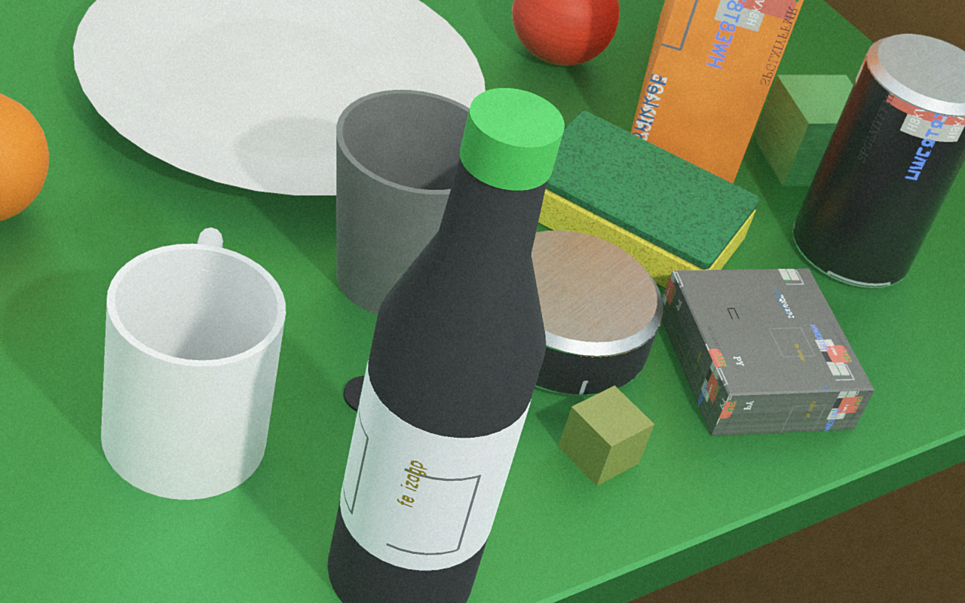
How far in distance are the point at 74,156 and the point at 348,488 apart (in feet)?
0.946

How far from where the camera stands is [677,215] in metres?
0.800

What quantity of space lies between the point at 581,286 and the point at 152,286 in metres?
0.204

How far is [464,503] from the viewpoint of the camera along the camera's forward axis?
56.9 cm

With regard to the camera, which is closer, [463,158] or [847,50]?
[463,158]

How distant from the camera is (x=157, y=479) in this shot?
2.088 feet

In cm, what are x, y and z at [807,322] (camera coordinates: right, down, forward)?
(15.7, 1.0, 75.8)

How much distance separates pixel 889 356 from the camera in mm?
797

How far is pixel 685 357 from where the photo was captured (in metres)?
0.755

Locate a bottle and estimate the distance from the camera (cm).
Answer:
[451, 372], 52.3 cm

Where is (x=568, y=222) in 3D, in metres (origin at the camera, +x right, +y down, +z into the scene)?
(0.044, -0.041, 0.808)

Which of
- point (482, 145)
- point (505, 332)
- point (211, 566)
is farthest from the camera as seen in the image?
point (211, 566)

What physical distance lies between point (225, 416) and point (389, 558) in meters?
0.088

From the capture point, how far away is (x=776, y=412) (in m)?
0.728

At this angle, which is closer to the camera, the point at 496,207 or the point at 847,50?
the point at 496,207

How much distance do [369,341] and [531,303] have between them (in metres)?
0.217

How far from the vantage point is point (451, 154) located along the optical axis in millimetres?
747

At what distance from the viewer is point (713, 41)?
0.812m
